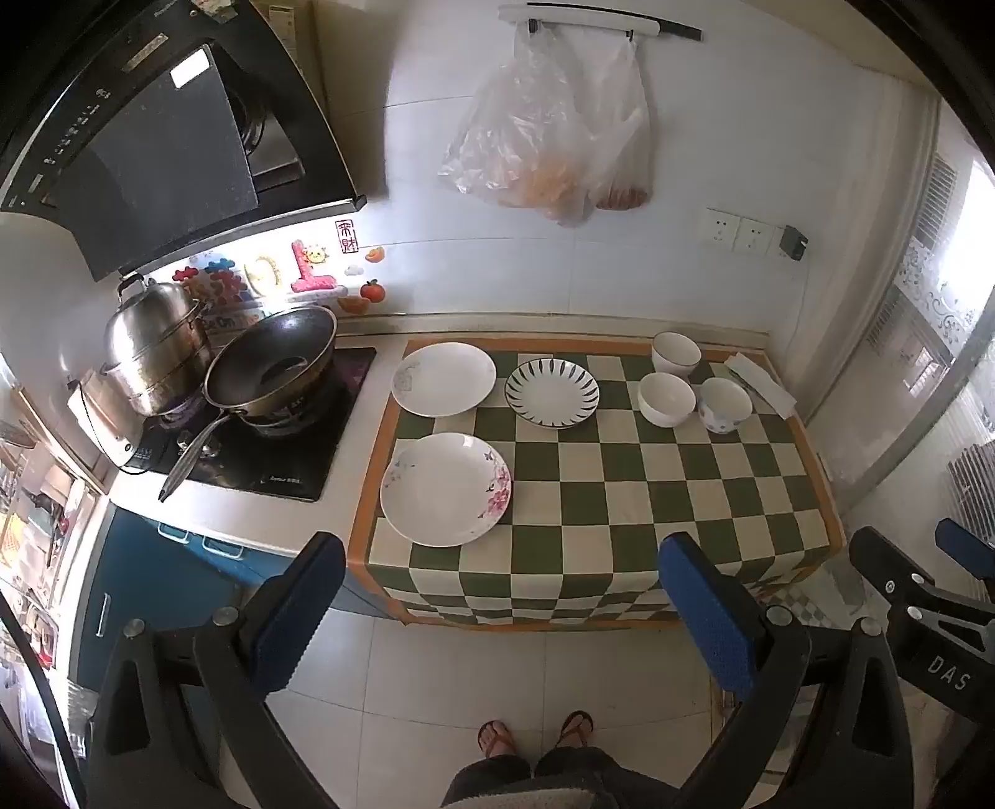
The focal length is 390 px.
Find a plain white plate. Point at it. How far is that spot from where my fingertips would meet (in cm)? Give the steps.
Where the fingertips would meet: at (502, 521), depth ≈ 13.1 cm
Plain white plate: at (443, 378), depth ≈ 79.3 cm
Forward = object depth − fingertip depth = 79.3 − 13.1 = 66.2 cm
Right of the fingertips ≈ -12.4 cm
Down from the fingertips ≈ -12.3 cm
Total distance = √(forward² + right² + down²) = √(66.2² + (-12.4)² + (-12.3)²) = 68.5 cm
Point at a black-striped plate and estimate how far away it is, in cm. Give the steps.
Location: (552, 394)
Edges: (506, 382), (598, 403)
Span in pixels = √((598 − 506)² + (403 − 382)²) = 94 px
Real span ≈ 18.6 cm
Depth = focal length × real span / span in pixels = 390 × 18.6 / 94 = 77.2 cm
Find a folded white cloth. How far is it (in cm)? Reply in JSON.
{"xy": [762, 383], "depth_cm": 74.6}
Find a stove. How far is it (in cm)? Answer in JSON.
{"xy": [262, 448], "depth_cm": 67.9}
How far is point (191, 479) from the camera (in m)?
0.630
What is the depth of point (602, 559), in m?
0.538
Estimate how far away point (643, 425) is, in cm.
70.0
